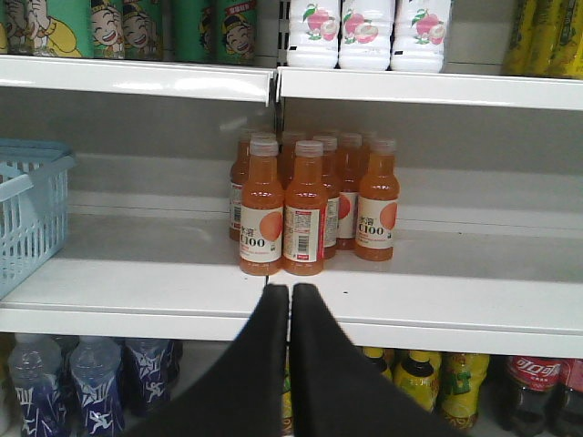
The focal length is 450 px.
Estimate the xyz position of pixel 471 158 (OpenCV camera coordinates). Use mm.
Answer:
(344, -86, 853)

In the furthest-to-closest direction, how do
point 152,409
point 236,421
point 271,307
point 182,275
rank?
point 152,409 → point 182,275 → point 271,307 → point 236,421

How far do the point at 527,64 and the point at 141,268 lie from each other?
0.68 metres

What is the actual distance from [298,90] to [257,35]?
0.34m

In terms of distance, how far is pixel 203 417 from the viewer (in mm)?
62

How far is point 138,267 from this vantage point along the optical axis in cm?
67.7

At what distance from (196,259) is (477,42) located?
0.60 meters

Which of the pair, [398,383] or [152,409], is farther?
[152,409]

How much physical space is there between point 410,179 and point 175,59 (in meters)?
0.48

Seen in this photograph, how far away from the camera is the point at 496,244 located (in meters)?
0.83

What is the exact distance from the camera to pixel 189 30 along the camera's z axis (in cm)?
73.2

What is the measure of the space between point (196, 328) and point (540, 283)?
51.7 centimetres

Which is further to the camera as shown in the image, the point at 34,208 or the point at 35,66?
the point at 34,208

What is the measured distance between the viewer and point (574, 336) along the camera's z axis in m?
0.57

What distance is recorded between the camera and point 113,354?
2.245ft

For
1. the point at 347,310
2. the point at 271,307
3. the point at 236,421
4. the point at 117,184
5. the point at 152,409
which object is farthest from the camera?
the point at 117,184

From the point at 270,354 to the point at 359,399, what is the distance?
0.02m

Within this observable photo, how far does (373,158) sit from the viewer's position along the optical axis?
0.71 metres

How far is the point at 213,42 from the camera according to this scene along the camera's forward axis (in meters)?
0.74

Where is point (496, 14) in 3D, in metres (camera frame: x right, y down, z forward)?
(0.353, -0.325, 0.772)

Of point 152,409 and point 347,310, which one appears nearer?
point 347,310

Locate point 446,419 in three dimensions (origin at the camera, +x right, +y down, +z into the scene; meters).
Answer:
(0.268, 0.365, 0.772)

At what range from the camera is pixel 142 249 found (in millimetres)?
738
